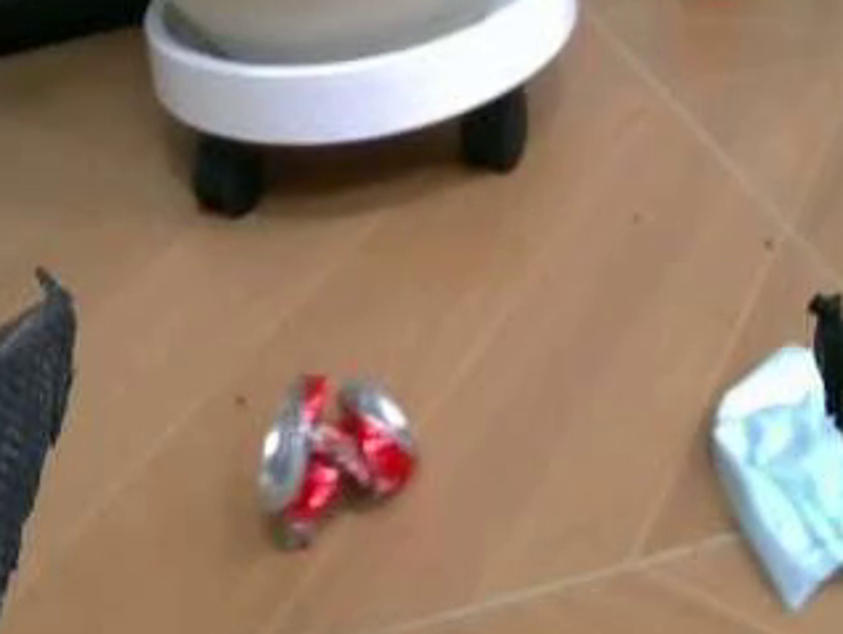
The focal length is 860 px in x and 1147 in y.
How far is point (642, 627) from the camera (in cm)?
41.6
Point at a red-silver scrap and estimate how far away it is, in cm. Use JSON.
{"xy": [337, 452], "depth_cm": 45.6}
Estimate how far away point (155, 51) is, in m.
0.737
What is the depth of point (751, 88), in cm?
76.6
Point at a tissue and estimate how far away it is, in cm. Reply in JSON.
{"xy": [801, 489], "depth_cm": 43.7}
